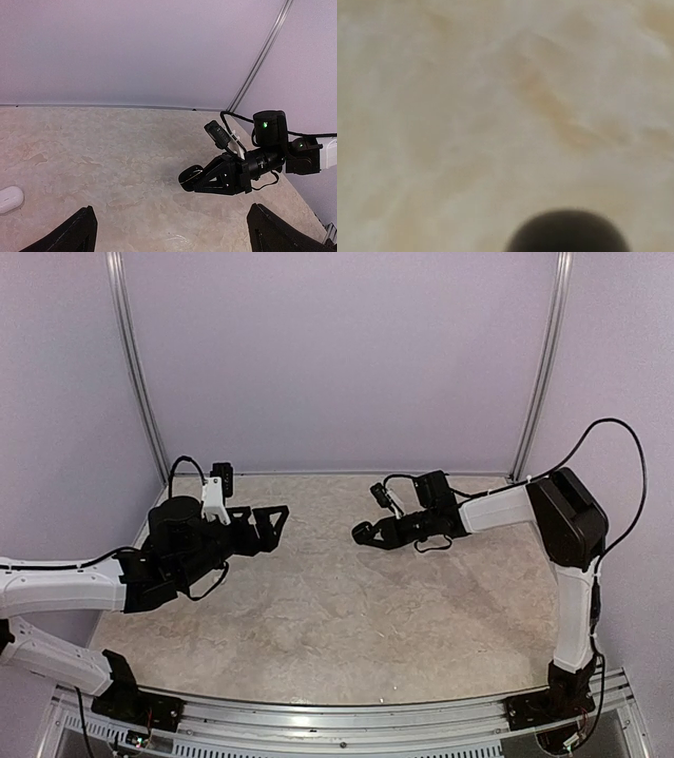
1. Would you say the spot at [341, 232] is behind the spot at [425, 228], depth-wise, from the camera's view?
yes
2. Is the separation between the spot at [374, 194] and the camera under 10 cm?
no
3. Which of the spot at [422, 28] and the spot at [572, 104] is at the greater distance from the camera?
the spot at [422, 28]
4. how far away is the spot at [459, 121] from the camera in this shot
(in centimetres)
roughly 24.2 cm
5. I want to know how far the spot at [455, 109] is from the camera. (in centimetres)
roughly 24.6 cm
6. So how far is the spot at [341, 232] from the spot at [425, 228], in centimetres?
roughly 5.8 cm
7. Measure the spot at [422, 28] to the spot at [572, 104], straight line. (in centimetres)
roughly 11.5 cm
